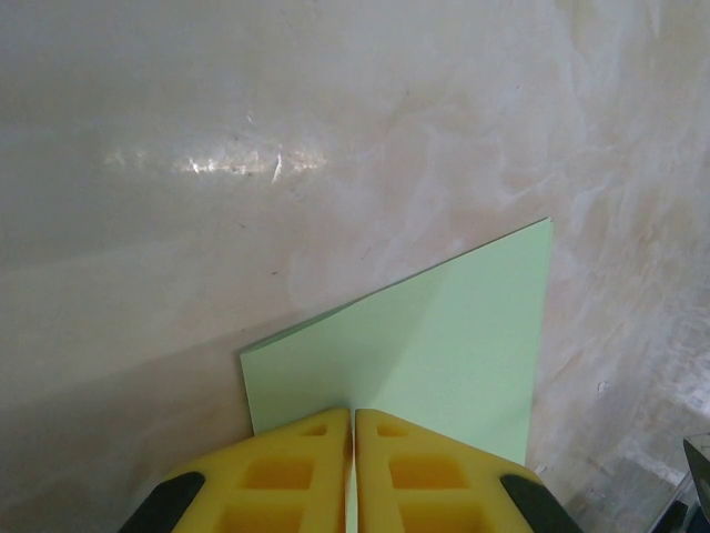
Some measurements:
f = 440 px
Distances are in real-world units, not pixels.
The distance separating point (676, 114) and point (565, 431) is roughly 13.2 cm.
Measured from the camera, point (576, 411) is 18.3 cm away.
The camera is separated from point (592, 274) by 15.5 cm.
From where the picture was taken, point (51, 134) is about 4.9 cm away.
